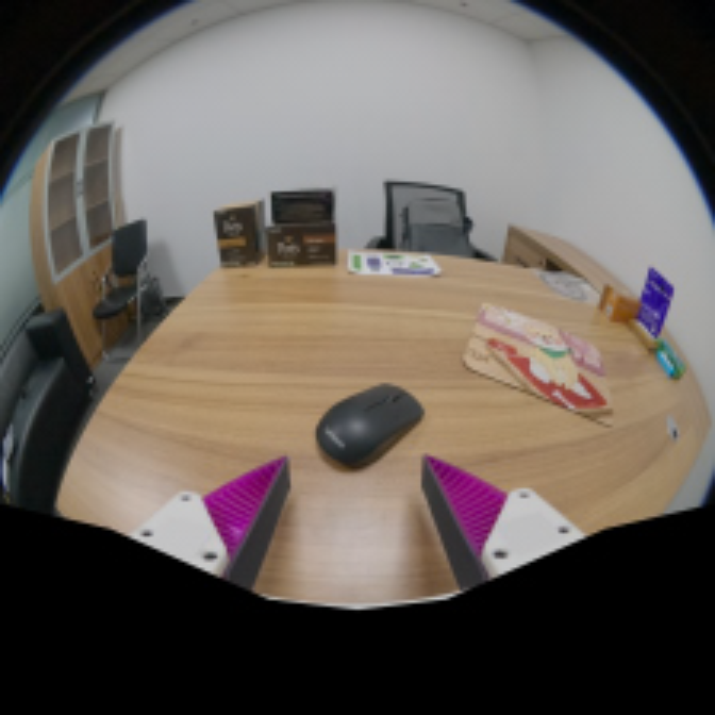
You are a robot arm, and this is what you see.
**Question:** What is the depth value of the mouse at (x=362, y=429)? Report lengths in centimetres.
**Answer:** 22.9 cm

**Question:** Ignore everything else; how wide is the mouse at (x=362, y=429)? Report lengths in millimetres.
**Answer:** 57 mm

